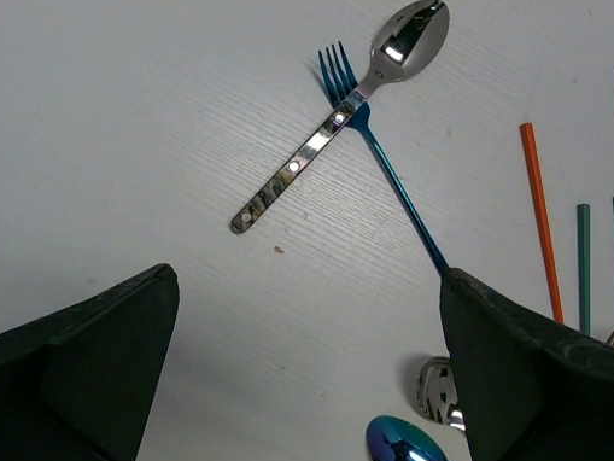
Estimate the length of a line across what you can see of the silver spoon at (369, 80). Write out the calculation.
Physical size ≈ 20.7 cm
Endpoints: (233, 217), (445, 5)
Apparent size = √((445 − 233)² + (217 − 5)²) = 300 px
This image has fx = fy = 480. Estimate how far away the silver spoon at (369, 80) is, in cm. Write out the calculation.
Distance from the camera = focal length × physical size ÷ apparent size = 480 × 20.7 ÷ 300 = 33.1 cm
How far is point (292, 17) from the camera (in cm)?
33.2
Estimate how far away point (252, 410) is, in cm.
31.7
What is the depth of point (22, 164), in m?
0.294
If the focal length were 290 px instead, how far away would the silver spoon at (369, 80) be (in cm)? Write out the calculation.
Distance from the camera = focal length × physical size ÷ apparent size = 290 × 20.7 ÷ 300 = 20.0 cm
